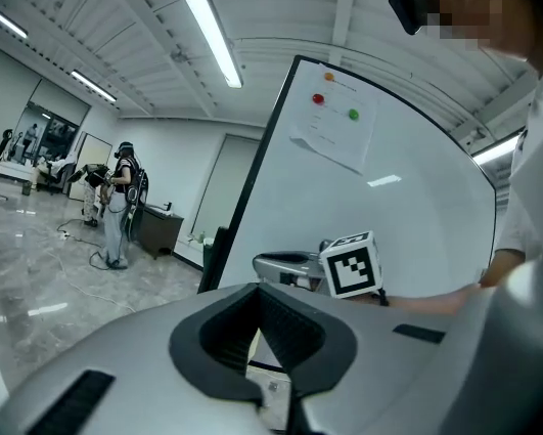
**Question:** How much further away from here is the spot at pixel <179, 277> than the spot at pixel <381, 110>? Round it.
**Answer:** Approximately 5 feet.

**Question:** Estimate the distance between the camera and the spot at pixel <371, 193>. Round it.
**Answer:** That's 1 foot.

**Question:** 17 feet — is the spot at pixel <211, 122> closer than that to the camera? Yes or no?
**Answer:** yes

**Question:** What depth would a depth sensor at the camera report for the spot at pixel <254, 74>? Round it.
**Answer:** Roughly 5 feet from the viewpoint.

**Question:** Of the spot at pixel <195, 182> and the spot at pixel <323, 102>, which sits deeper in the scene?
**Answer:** It's the spot at pixel <195, 182>.

